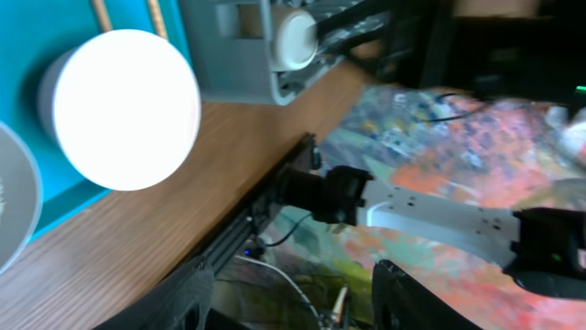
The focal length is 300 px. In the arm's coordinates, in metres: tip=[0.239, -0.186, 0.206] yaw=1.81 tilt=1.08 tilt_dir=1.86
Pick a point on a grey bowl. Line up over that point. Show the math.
Grey bowl: pixel (21, 195)
Where the gripper would land: (21, 162)
Offset right in the image: about -0.006 m
Offset up in the image: about -0.020 m
Image right, in the arm's axes = (cos(yaw), sin(yaw)) = (cos(1.81), sin(1.81)) = (-0.237, 0.972)
Image up, in the arm's axes = (-sin(yaw), cos(yaw)) = (-0.972, -0.237)
Move = offset right * image right + offset up * image up = -0.006 * (-0.237, 0.972) + (-0.020) * (-0.972, -0.237) = (0.021, -0.001) m
New position = tip + move = (0.239, -0.186) + (0.021, -0.001) = (0.260, -0.187) m
Distance to move = sqrt(0.021^2 + (-0.001)^2) = 0.021 m
Lined up already (within 0.02 m)? 0.021 >= 0.02, so no
